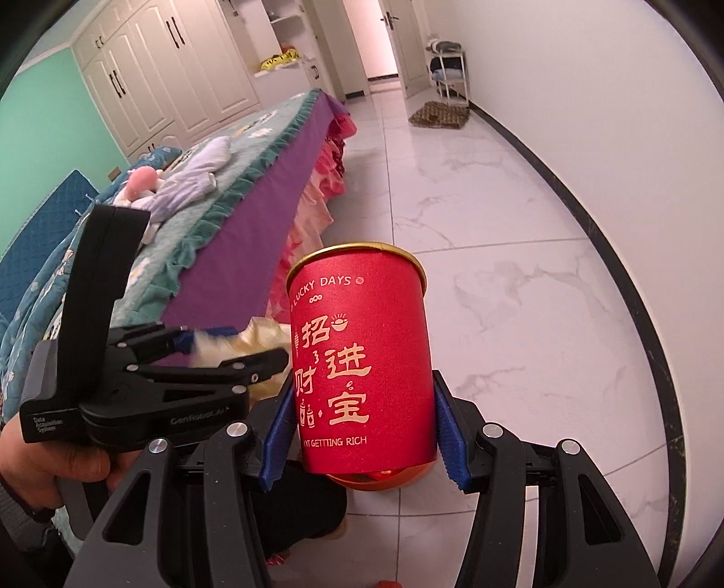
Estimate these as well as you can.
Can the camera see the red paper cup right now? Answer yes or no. yes
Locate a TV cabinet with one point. TV cabinet not found
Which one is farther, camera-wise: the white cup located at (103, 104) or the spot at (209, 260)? can't see any white cup
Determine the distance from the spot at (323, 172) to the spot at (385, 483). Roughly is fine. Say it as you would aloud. ninety-six centimetres
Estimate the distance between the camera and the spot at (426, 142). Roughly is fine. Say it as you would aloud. one hundred forty-nine centimetres
